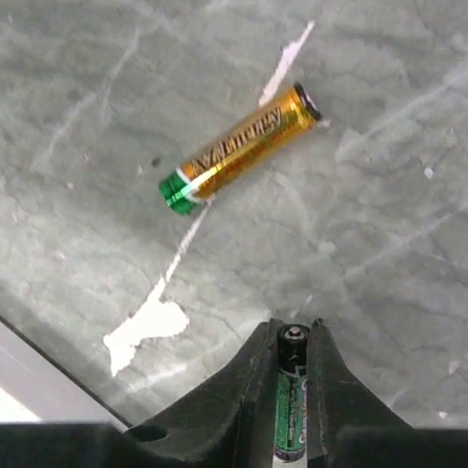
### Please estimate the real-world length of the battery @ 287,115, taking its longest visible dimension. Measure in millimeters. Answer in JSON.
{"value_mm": 42}

